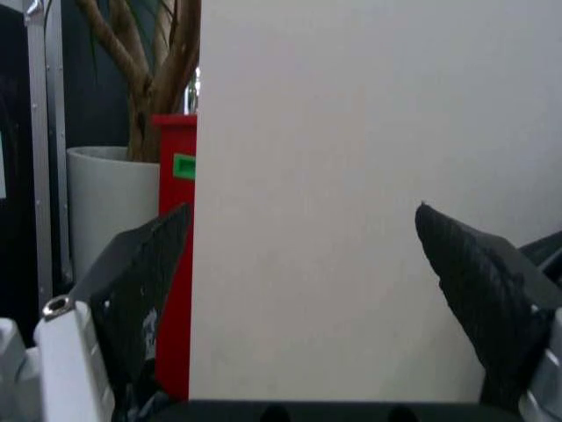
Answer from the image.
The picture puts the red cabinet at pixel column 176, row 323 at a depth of 630 mm.
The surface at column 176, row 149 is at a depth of 634 mm.
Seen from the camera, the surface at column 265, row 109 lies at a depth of 433 mm.
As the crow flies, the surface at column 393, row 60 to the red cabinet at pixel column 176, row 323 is 566 mm.
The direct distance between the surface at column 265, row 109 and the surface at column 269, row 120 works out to 13 mm.
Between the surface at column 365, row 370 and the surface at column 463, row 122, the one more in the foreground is the surface at column 463, row 122.
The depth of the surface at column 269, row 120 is 433 mm.
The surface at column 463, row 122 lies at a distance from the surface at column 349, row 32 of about 177 mm.
